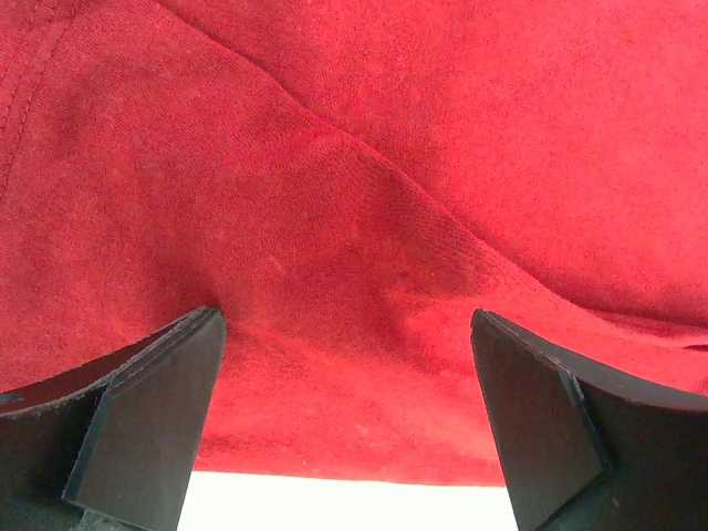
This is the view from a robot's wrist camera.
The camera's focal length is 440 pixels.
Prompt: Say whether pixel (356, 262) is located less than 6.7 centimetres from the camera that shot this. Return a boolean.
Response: False

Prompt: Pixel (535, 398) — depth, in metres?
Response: 0.100 metres

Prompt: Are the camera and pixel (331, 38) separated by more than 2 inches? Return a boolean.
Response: True

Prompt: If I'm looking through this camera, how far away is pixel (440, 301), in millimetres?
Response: 167 millimetres

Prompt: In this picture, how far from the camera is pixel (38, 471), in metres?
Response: 0.063 metres

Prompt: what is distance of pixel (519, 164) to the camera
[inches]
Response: 6.3 inches

